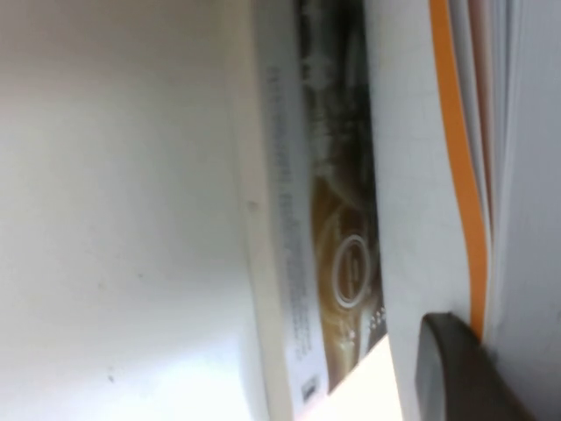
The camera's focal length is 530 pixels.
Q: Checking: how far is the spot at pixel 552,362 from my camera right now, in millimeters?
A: 95
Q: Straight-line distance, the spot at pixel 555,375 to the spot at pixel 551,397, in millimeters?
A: 4
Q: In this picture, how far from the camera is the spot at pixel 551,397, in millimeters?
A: 96
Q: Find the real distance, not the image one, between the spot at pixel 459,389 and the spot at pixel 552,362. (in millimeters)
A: 27
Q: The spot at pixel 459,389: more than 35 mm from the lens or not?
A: Yes
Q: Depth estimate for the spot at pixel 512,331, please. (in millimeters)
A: 96
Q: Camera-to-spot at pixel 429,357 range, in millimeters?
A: 101
